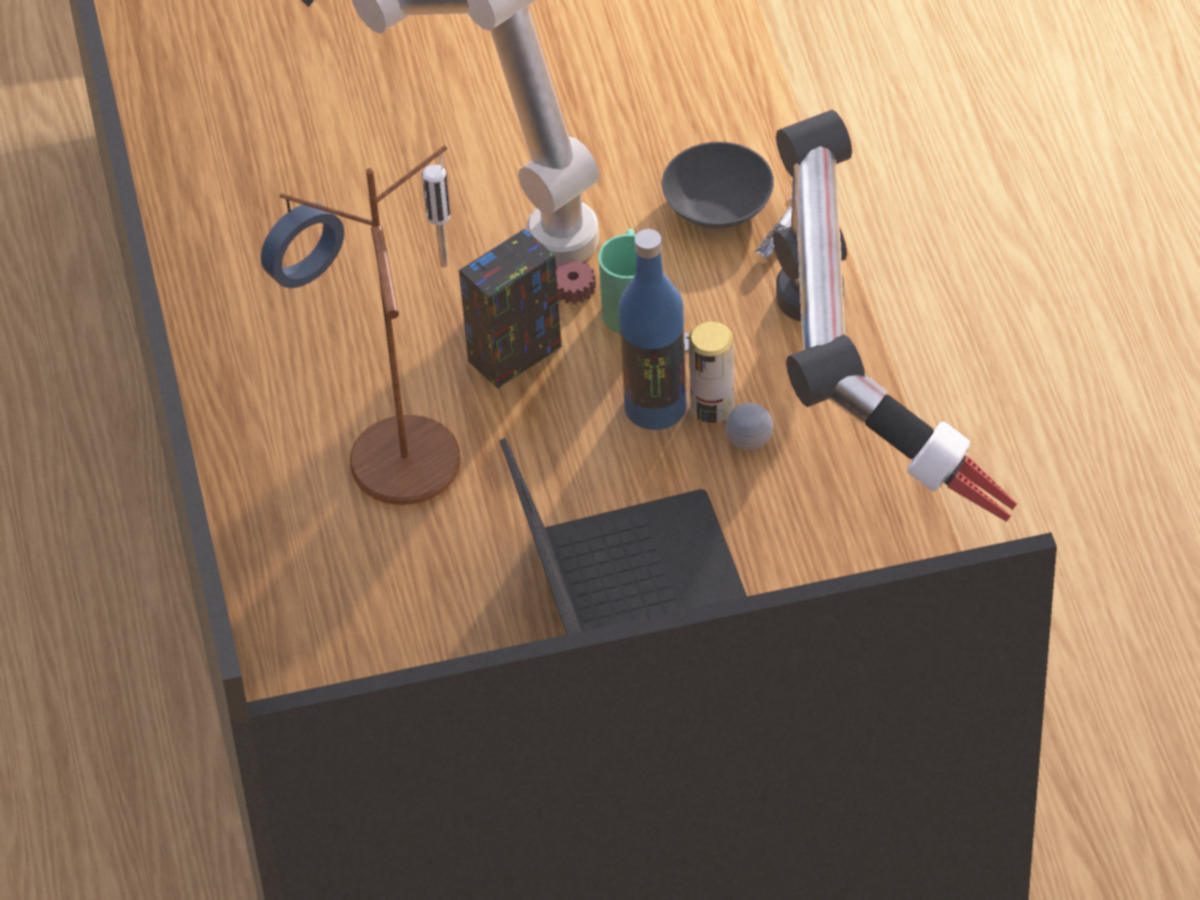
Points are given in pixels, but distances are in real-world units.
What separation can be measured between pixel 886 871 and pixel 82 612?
1.46m

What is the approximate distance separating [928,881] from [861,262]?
151.5 centimetres

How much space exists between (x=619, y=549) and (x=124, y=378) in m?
1.42

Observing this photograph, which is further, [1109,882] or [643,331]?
[1109,882]

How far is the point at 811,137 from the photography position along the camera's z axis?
4.68 meters

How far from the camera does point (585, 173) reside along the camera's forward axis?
489.9cm

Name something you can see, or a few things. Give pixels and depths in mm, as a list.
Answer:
- gear (575, 281): 4940 mm
- bottle (652, 341): 4687 mm

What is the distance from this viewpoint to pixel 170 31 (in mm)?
5277

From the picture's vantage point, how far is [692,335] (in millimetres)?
4730

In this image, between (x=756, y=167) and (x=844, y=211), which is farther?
(x=844, y=211)

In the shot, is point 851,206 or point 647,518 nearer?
point 647,518

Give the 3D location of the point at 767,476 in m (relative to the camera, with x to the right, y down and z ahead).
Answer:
(0.200, 0.032, 4.762)

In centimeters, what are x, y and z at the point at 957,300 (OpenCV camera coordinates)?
(53.0, -22.1, 591.9)

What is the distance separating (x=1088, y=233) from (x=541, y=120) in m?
1.41

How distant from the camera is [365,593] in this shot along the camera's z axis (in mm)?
4675

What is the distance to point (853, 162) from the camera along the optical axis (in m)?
6.10

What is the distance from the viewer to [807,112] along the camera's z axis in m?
6.17

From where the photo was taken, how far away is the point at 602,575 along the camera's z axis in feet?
15.29
